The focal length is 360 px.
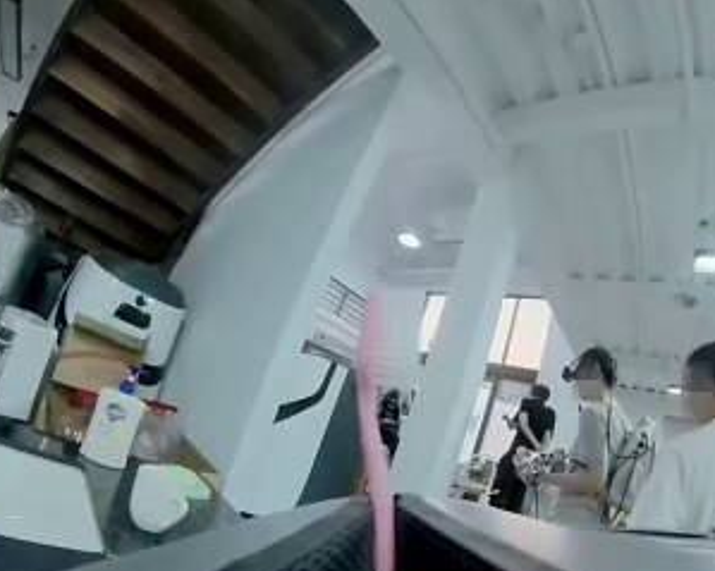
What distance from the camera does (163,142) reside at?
1940mm

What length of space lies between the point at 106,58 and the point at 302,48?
1025 mm

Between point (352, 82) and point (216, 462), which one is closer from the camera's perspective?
point (216, 462)

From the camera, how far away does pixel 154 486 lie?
43.2cm

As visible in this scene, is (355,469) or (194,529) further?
(355,469)

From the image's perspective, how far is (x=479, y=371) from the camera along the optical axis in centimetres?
168.9

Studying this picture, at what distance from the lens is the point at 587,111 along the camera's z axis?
1519 millimetres

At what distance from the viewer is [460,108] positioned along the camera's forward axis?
1703mm

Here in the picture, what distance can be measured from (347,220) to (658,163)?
1858mm

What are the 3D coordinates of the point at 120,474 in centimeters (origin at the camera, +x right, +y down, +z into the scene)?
(-45.4, 34.1, 56.0)

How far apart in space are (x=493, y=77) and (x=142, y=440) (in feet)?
7.681

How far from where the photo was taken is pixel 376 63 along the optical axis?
1.975 m

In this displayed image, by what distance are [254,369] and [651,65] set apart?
2180mm

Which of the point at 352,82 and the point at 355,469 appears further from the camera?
the point at 352,82

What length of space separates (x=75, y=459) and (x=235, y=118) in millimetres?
1956

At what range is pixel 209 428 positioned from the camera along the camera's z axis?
122.1 centimetres

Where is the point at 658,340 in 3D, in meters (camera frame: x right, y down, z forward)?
(3.462, 0.547, 3.326)

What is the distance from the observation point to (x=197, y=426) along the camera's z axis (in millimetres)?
1288

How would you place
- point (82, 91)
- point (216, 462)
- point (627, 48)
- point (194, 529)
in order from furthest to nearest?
point (82, 91) → point (627, 48) → point (216, 462) → point (194, 529)

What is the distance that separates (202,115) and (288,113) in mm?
471

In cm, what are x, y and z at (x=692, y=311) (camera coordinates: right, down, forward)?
(315.0, 15.7, 260.9)

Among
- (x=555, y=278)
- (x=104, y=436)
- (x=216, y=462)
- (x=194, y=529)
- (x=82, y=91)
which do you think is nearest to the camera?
(x=194, y=529)

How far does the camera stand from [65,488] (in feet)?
1.376
